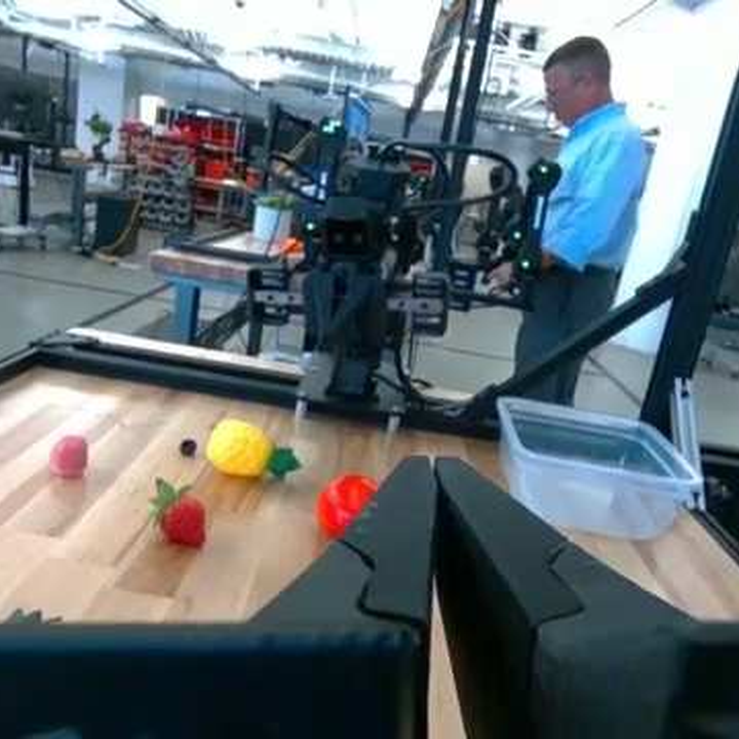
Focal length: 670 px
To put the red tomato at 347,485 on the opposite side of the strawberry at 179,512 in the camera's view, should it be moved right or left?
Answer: left
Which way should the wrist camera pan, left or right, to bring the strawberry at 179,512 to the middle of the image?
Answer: left
